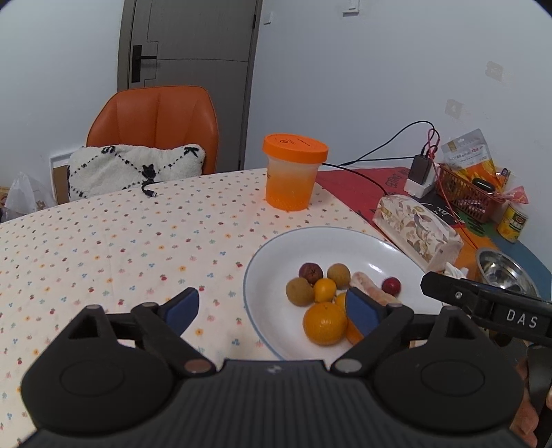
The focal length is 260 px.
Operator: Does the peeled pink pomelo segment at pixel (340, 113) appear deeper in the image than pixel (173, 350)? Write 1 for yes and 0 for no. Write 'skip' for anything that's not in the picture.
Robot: skip
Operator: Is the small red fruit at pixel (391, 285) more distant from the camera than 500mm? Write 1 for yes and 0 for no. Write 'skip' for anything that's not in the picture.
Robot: 0
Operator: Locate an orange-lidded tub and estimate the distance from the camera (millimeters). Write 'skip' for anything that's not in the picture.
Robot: (293, 172), 368mm
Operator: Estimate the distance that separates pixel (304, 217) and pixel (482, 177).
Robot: roughly 532mm
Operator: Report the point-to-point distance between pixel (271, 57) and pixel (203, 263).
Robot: roughly 1448mm
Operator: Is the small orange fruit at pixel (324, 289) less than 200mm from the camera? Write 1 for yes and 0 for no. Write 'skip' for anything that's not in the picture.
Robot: 0
